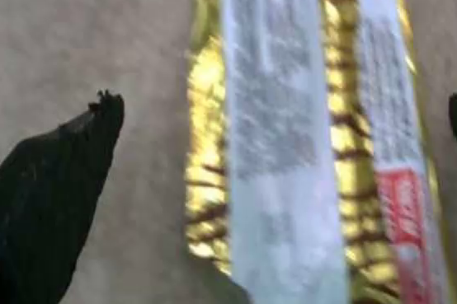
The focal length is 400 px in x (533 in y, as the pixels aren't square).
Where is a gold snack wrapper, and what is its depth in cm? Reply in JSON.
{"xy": [313, 197], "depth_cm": 11.3}
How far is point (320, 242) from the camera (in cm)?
11.0
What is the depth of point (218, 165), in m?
0.13
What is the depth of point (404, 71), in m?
0.13
